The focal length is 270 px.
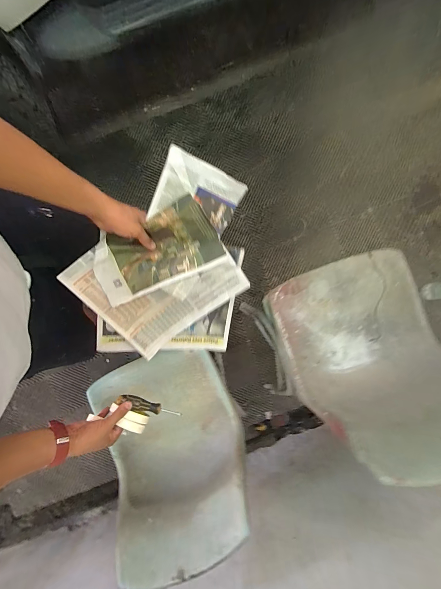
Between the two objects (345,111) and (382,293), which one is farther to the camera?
(345,111)

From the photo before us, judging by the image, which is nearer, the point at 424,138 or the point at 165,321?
the point at 165,321

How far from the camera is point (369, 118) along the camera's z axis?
142.6 cm

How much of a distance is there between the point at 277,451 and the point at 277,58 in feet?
6.187

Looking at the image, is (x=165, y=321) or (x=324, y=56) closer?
(x=165, y=321)

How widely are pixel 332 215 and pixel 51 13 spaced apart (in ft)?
4.223

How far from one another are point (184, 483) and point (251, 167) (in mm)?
1415

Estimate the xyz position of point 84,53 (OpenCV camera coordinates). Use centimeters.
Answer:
(-45.3, -79.6, 97.6)

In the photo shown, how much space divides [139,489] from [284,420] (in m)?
0.906

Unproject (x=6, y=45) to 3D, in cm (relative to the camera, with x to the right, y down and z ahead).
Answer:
(-63.5, -73.1, 87.0)

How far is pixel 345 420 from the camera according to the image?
69.1cm

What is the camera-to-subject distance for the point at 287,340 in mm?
865

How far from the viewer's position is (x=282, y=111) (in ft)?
4.632

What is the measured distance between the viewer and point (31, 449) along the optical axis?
1.540ft

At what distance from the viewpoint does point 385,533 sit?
0.690 meters

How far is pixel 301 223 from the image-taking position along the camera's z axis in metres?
1.426

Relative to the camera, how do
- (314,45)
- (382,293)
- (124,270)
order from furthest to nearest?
(314,45) → (382,293) → (124,270)

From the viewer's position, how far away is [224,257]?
23.52 inches

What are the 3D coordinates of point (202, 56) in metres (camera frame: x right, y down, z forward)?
(-0.089, -1.157, 1.428)

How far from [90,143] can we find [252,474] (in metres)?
1.813

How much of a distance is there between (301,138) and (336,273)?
35.85 inches

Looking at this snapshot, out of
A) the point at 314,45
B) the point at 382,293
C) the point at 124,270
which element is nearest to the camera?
the point at 124,270

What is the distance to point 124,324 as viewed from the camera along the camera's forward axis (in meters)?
0.636
